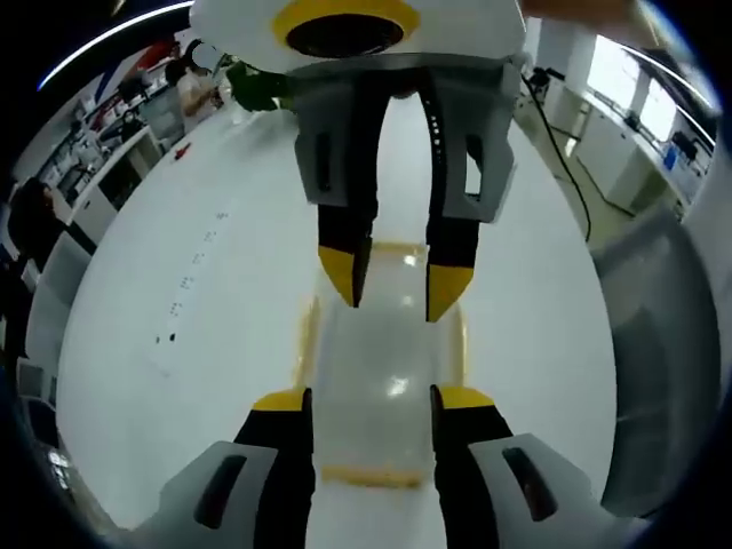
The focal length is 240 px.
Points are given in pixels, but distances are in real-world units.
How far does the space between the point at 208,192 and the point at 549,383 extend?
629 mm

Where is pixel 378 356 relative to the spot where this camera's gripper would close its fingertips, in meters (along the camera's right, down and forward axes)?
(0.008, 0.027, 0.103)

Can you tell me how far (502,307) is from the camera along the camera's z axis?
24.3 cm

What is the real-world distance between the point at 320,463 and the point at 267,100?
2.178 feet

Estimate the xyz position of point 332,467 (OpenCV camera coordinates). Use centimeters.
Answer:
(-3.7, 17.6, 17.2)

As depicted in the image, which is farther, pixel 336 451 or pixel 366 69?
pixel 336 451

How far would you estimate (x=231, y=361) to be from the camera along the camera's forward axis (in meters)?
0.23

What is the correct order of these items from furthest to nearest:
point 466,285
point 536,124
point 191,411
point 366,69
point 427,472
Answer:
point 536,124
point 191,411
point 427,472
point 466,285
point 366,69

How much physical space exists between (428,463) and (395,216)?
29.2 cm

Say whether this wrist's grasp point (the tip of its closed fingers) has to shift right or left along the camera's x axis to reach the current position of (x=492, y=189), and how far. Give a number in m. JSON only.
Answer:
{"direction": "right", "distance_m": 0.049}

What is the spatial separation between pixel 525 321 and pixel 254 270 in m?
0.33

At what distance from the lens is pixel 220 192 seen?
38.4 cm

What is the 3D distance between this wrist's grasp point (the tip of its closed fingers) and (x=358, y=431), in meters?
0.11

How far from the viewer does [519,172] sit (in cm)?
37.0

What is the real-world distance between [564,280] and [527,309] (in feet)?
0.28

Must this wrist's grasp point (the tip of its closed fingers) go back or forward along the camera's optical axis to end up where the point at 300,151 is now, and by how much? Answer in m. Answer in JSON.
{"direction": "back", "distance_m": 0.033}

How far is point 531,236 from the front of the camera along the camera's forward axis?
0.956 ft

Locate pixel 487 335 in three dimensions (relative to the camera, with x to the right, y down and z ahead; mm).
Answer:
(121, 62, 229)

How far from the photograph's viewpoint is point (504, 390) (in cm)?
19.8

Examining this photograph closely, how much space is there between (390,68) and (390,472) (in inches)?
10.78

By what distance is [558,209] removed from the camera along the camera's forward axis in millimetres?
319

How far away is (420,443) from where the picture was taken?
0.594 feet

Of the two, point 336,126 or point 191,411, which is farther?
point 191,411

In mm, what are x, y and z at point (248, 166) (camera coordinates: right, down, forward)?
(-255, -228, 420)

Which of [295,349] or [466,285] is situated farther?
[295,349]

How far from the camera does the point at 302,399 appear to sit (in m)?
0.09

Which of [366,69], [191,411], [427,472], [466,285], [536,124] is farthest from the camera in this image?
[536,124]
